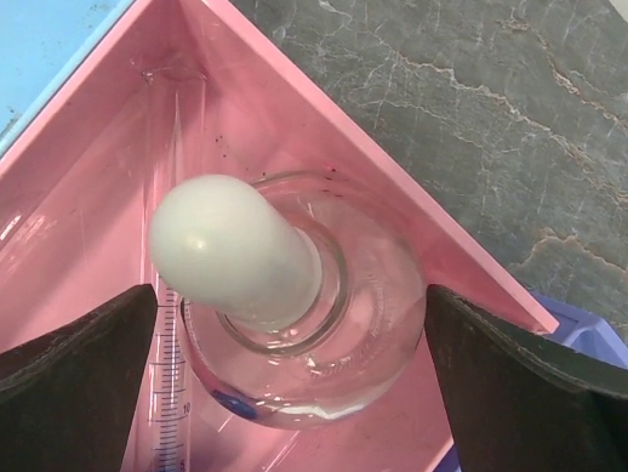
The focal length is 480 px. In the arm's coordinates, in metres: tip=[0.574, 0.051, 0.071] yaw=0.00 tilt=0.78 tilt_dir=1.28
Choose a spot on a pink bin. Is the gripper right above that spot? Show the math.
Pink bin: at (45, 242)
Spot straight below the gripper: (288, 296)
Offset right in the image ≈ -0.078 m
Offset up in the image ≈ 0.014 m
Image right, in the arm's axes = (cos(yaw), sin(yaw)) = (cos(0.00), sin(0.00)) = (1.000, 0.000)
Image up, in the arm's axes = (-sin(yaw), cos(yaw)) = (0.000, 1.000)
Move = offset right · image right + offset up · image up = -0.078 · (1.000, 0.000) + 0.014 · (0.000, 1.000) = (-0.078, 0.014) m
New position = tip + move = (0.574, 0.051) + (-0.078, 0.014) = (0.496, 0.065) m
Length of the move = √((-0.078)² + 0.014²) = 0.079 m
Lined up (within 0.02 m)? 0.079 ≥ 0.02, so no
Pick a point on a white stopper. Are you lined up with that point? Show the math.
White stopper: at (226, 250)
Spot straight below the gripper: (288, 296)
Offset right in the image ≈ -0.026 m
Offset up in the image ≈ 0.024 m
Image right, in the arm's axes = (cos(yaw), sin(yaw)) = (cos(0.00), sin(0.00)) = (1.000, 0.000)
Image up, in the arm's axes = (-sin(yaw), cos(yaw)) = (0.000, 1.000)
Move = offset right · image right + offset up · image up = -0.026 · (1.000, 0.000) + 0.024 · (0.000, 1.000) = (-0.026, 0.024) m
New position = tip + move = (0.574, 0.051) + (-0.026, 0.024) = (0.548, 0.075) m
Length of the move = √((-0.026)² + 0.024²) = 0.035 m
Lined up (within 0.02 m)? 0.035 ≥ 0.02, so no
